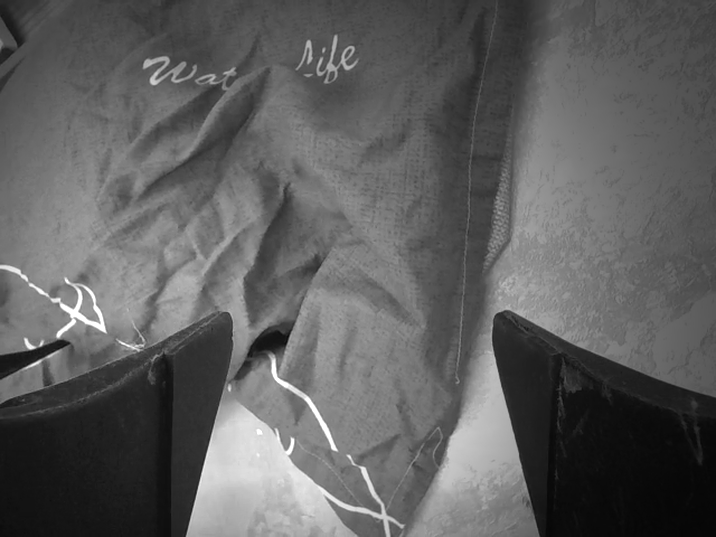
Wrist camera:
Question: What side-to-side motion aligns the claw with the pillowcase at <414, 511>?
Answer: Right: 0.035 m.

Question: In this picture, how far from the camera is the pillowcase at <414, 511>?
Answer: ~0.301 m.

